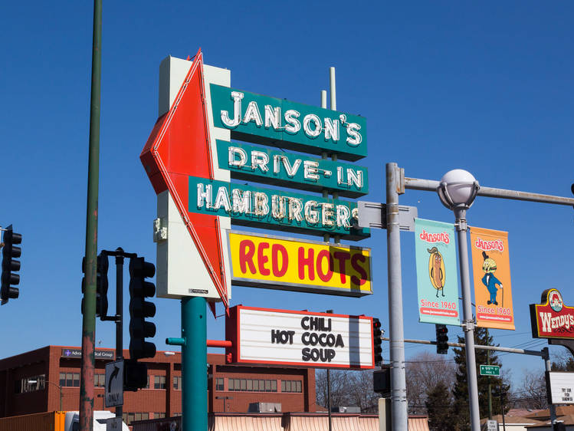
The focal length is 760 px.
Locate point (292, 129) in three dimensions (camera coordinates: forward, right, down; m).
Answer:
(22.64, 0.16, -2.55)

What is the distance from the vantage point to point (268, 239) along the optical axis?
2150 centimetres

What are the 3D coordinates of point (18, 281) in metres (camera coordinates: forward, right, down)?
(17.53, -6.22, 1.53)

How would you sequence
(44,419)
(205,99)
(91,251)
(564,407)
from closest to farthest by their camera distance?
(91,251) < (205,99) < (44,419) < (564,407)

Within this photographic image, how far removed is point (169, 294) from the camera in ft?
64.1

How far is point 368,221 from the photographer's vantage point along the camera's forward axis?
16.0 meters

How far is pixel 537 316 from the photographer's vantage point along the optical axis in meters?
28.0

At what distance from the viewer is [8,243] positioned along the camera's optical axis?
58.3 ft

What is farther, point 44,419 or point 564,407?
point 564,407

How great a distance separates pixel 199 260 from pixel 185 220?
3.71 ft

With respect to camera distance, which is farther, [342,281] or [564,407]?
[564,407]

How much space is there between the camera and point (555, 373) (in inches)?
1129

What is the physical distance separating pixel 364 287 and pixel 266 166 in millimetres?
4686

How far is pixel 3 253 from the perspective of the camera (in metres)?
17.9

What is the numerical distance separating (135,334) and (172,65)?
374 inches

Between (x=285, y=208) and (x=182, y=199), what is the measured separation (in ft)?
10.9

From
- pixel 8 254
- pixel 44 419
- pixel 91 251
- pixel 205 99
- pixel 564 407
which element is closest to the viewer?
pixel 91 251

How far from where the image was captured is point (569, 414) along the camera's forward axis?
2827 inches

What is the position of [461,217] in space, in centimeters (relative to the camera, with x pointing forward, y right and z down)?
(1734, 400, 4)

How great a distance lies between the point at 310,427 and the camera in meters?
59.1

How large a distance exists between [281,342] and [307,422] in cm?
4018

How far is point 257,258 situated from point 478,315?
22.8 ft

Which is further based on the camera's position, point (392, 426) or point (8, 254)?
point (8, 254)
